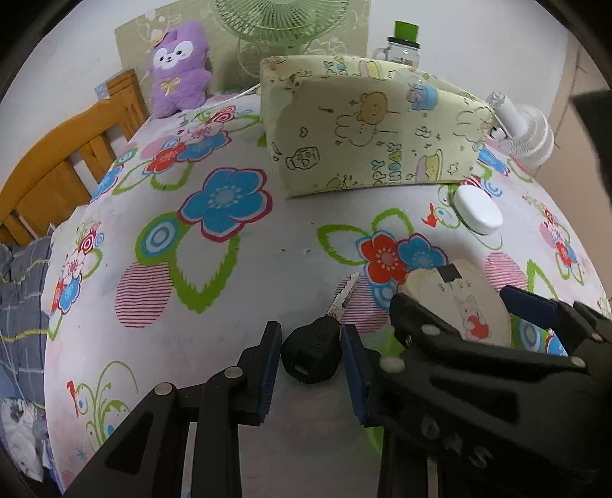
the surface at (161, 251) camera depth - 16.1 centimeters
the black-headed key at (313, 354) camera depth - 11.0 centimeters
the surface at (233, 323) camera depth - 13.3 centimeters
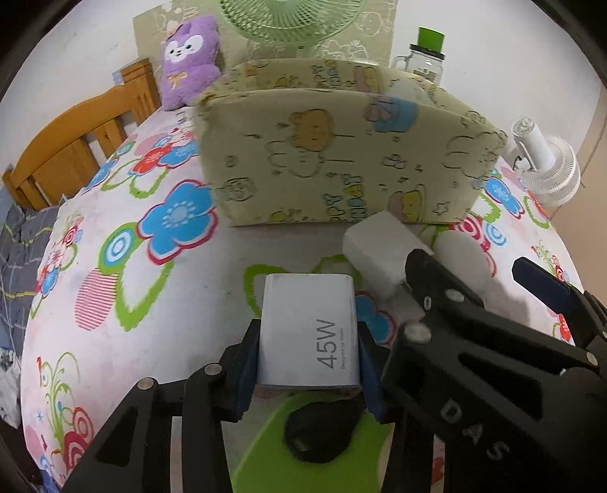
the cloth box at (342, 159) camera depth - 11.7 centimeters
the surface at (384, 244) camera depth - 13.5 centimeters
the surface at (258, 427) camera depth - 10.0 centimeters
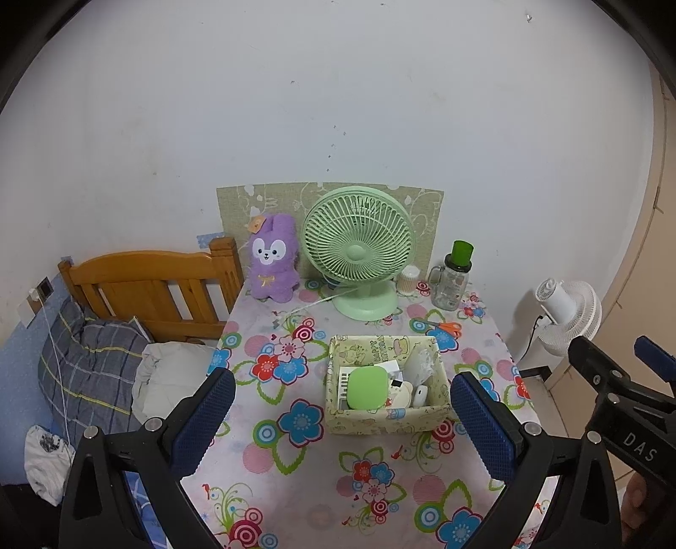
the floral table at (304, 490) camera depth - 32.9 centimeters
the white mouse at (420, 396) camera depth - 41.9 centimeters
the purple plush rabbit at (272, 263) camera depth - 62.8 centimeters
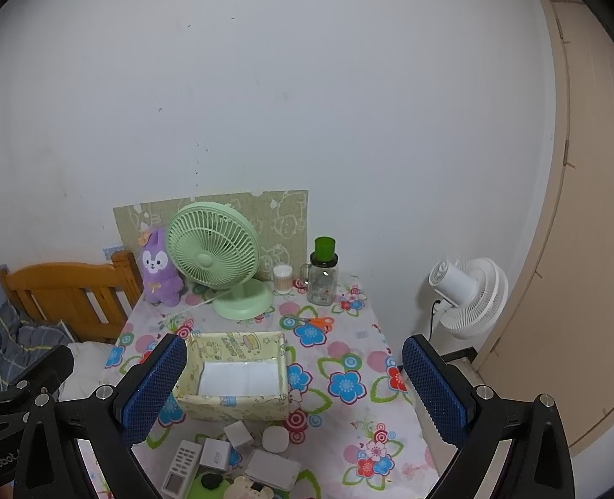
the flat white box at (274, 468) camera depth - 30.0 centimeters
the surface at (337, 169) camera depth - 68.8 centimeters
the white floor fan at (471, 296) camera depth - 71.3 centimeters
